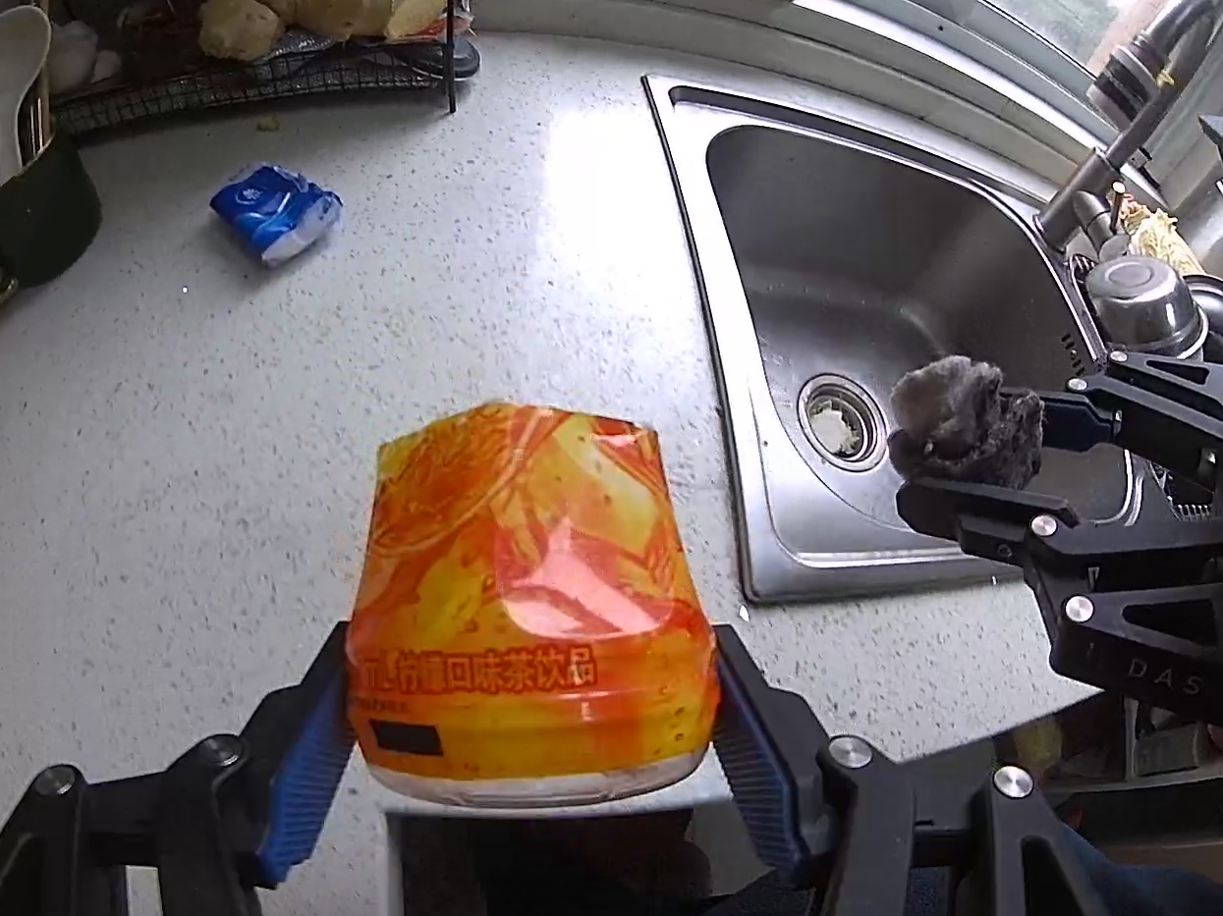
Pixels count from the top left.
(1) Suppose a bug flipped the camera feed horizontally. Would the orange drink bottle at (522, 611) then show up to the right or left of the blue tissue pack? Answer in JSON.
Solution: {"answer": "left"}
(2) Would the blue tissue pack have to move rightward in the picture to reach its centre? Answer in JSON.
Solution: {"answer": "yes"}
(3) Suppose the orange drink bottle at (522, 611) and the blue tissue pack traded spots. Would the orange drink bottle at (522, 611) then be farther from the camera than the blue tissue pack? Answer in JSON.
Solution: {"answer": "yes"}
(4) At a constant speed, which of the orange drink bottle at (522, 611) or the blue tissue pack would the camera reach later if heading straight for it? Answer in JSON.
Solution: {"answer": "the blue tissue pack"}
